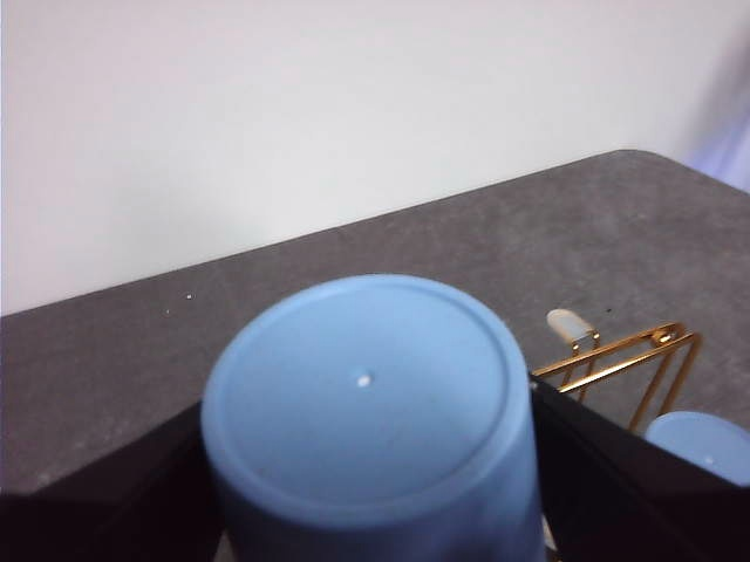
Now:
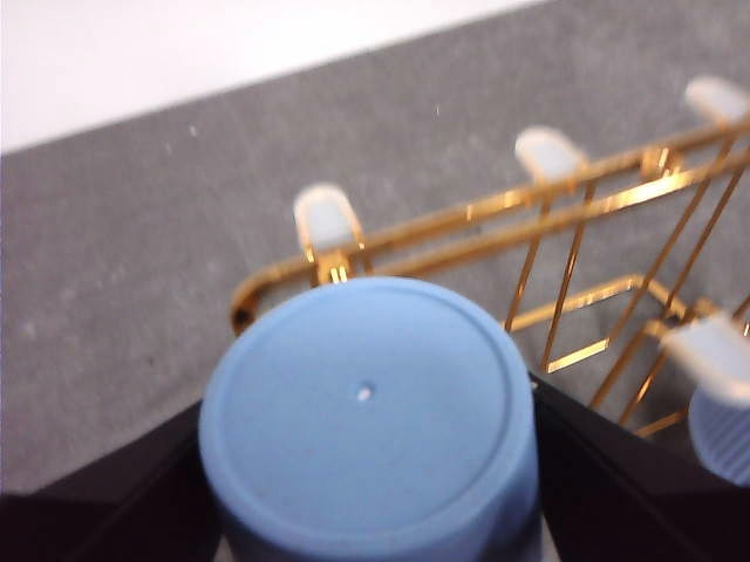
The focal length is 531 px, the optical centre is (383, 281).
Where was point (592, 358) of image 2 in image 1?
hidden
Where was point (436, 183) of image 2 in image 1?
hidden
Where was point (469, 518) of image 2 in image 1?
moved
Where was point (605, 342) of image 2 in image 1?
hidden
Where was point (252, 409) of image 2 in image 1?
moved
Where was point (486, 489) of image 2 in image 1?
moved
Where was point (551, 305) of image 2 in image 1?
hidden
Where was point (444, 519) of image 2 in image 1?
moved
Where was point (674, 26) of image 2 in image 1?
[575, 217]
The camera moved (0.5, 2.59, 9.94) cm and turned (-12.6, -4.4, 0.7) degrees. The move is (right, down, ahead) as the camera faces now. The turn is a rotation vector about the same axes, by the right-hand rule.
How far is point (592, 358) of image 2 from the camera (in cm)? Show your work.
Same point in image 1: hidden, so can't triangulate
Depth ~ 30.5 cm
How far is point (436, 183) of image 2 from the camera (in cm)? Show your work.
Same point in image 1: hidden, so can't triangulate
Depth ~ 41.4 cm
